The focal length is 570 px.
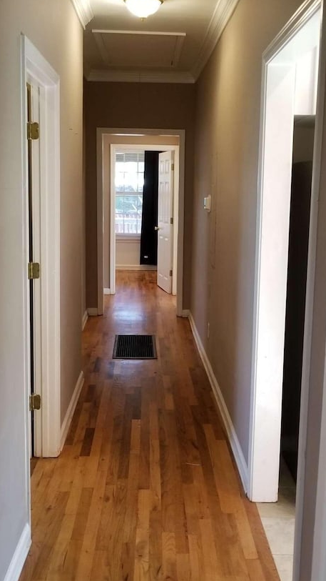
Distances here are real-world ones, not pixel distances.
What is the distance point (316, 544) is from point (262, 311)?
1407 millimetres

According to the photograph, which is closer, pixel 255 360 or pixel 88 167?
pixel 255 360

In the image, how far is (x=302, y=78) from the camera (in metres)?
3.00

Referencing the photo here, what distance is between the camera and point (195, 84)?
6133 millimetres

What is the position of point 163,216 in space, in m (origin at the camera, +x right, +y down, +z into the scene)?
(0.00, -1.08, 8.23)

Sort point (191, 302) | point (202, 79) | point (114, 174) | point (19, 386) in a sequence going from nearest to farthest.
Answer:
point (19, 386)
point (202, 79)
point (191, 302)
point (114, 174)

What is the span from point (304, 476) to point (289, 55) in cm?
165

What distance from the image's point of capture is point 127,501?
2783mm

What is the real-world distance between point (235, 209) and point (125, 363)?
2121mm

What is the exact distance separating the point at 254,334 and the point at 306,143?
97 centimetres

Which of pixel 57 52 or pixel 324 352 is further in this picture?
pixel 57 52

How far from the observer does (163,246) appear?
8316 millimetres

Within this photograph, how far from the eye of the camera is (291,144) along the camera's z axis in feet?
8.32

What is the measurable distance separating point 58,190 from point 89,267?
11.8 feet

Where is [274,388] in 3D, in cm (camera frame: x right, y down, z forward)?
(53, 46, 271)

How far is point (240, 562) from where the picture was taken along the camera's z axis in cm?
234

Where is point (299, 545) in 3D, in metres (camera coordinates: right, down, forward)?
(0.44, 0.83, 1.86)

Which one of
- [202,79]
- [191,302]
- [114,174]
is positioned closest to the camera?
[202,79]

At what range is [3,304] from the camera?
1937 millimetres

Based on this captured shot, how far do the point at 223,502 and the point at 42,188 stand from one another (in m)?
1.82

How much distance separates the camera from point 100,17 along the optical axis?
416 cm

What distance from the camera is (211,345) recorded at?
4.51m

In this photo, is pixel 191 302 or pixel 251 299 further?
pixel 191 302
